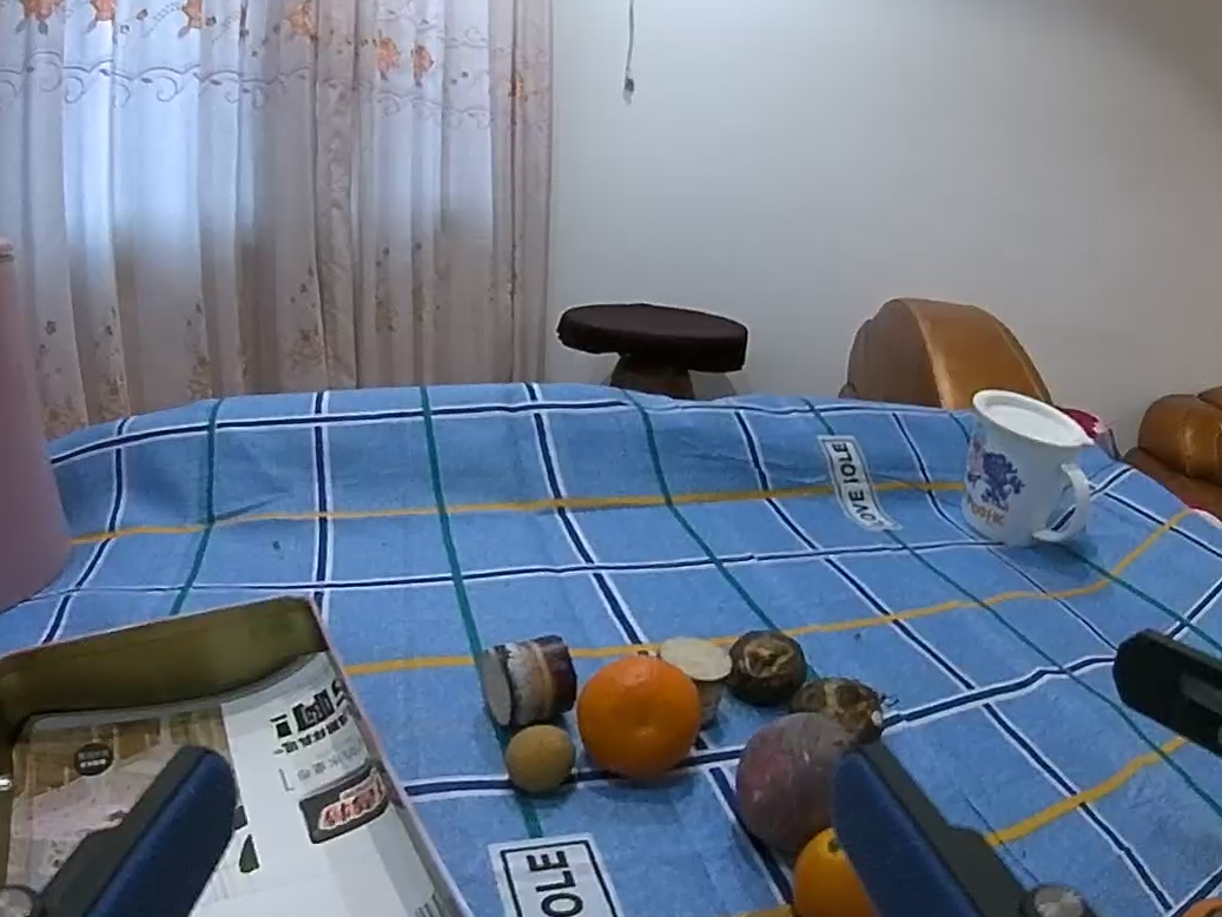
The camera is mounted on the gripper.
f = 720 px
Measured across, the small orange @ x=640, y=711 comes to 4.6cm.
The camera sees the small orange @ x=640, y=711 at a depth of 25.6cm.
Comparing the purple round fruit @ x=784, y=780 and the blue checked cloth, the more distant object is the blue checked cloth.
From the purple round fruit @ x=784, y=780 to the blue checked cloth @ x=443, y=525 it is 28.6cm.
